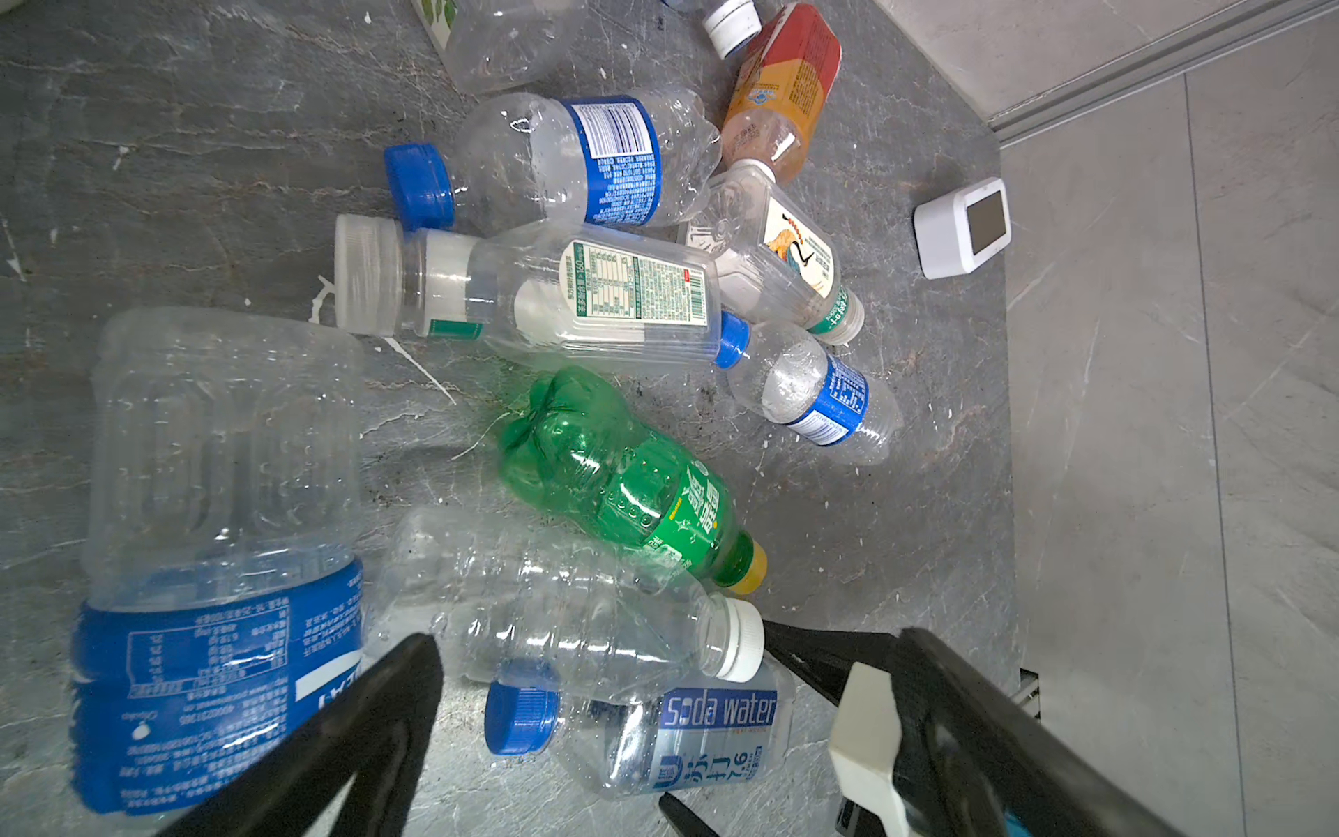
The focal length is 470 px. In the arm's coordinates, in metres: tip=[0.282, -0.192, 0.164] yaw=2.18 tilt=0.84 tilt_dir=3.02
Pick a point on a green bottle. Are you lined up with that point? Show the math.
Green bottle: at (623, 485)
Going straight down, the gripper lands at: (496, 570)
Offset right in the image ≈ 0.048 m
Offset up in the image ≈ 0.029 m
Image right, in the arm's axes = (cos(yaw), sin(yaw)) = (cos(2.18), sin(2.18)) = (-0.572, 0.820)
Image up, in the arm's axes = (-sin(yaw), cos(yaw)) = (-0.820, -0.572)
Move = offset right × image right + offset up × image up = 0.048 × (-0.572, 0.820) + 0.029 × (-0.820, -0.572) = (-0.051, 0.023) m
Target = tip + move = (0.282, -0.192) + (-0.051, 0.023) = (0.231, -0.169) m
Distance to move = √((-0.051)² + 0.023²) = 0.056 m
Lined up (within 0.02 m)? 0.056 ≥ 0.02, so no
